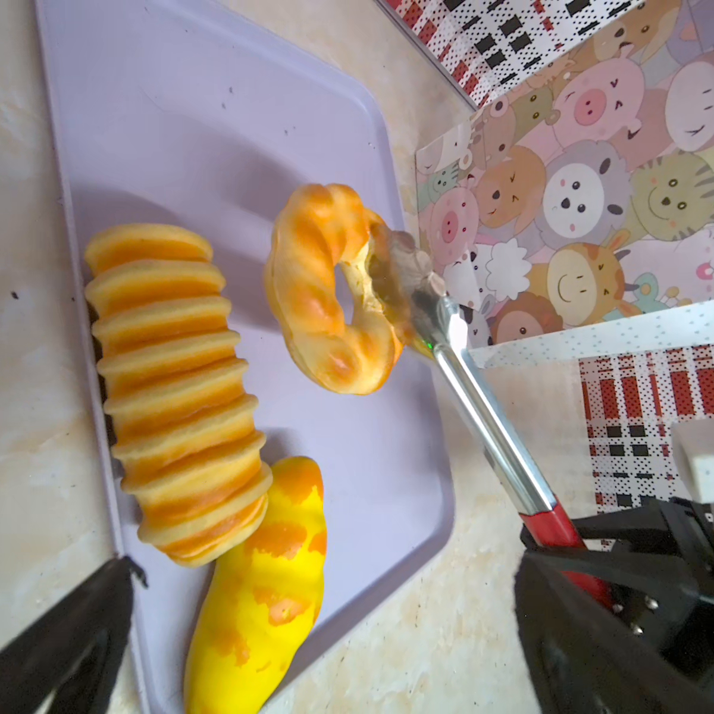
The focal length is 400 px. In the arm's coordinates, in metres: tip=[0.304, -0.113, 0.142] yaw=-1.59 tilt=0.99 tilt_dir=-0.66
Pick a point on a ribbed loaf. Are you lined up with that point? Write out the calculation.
Ribbed loaf: at (171, 391)
Going straight down, the gripper lands at: (146, 535)
Offset right in the image ≈ -0.004 m
Offset up in the image ≈ 0.055 m
Image right, in the arm's axes = (cos(yaw), sin(yaw)) = (cos(-1.59), sin(-1.59)) = (-0.019, -1.000)
Image up, in the arm's axes = (-sin(yaw), cos(yaw)) = (1.000, -0.019)
Move = offset right · image right + offset up · image up = -0.004 · (-0.019, -1.000) + 0.055 · (1.000, -0.019) = (0.055, 0.003) m
Target = tip + move = (0.304, -0.113) + (0.055, 0.003) = (0.359, -0.110) m
Distance to move = √(0.055² + 0.003²) = 0.055 m
Lined up (within 0.02 m)? 0.055 ≥ 0.02, so no
